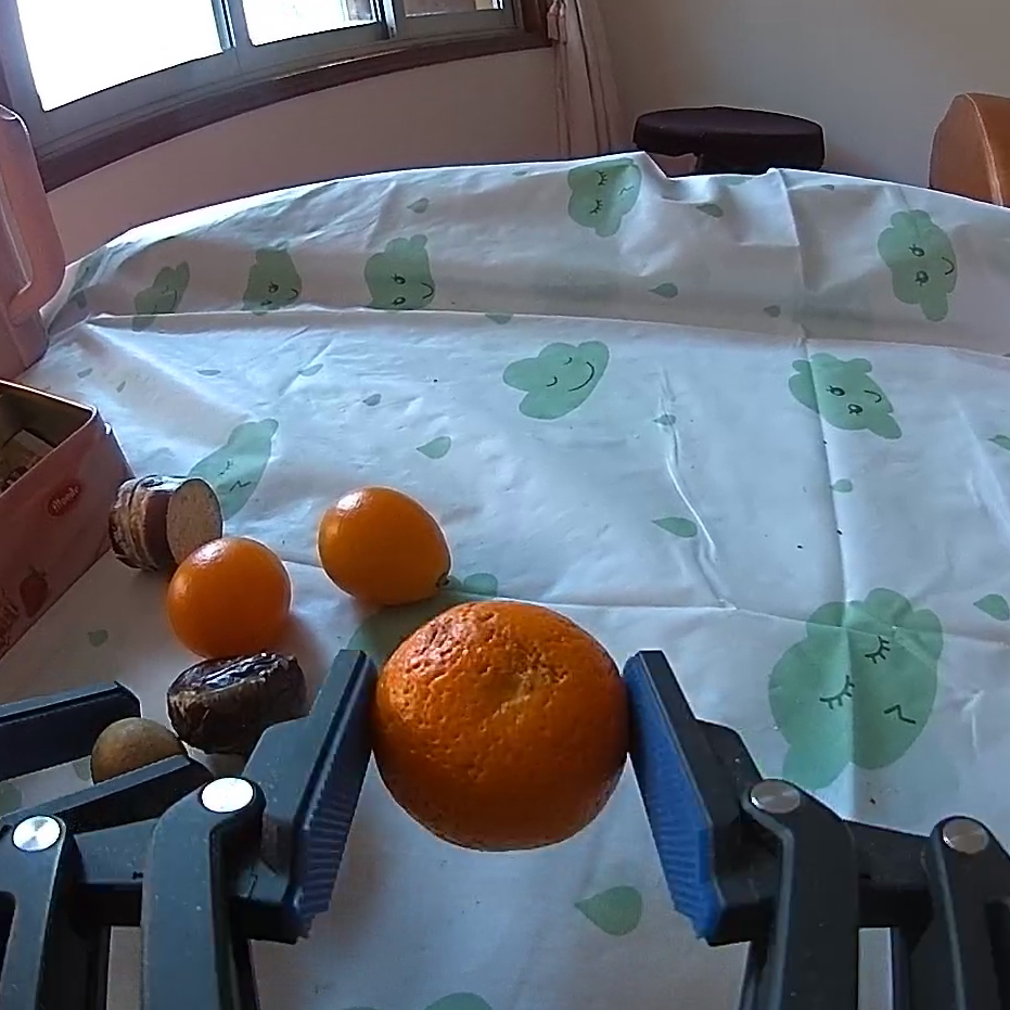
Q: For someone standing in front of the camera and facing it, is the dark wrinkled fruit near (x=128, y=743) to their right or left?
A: right
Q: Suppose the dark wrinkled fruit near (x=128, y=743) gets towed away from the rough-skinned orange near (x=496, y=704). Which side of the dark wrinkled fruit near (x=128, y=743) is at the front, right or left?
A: left
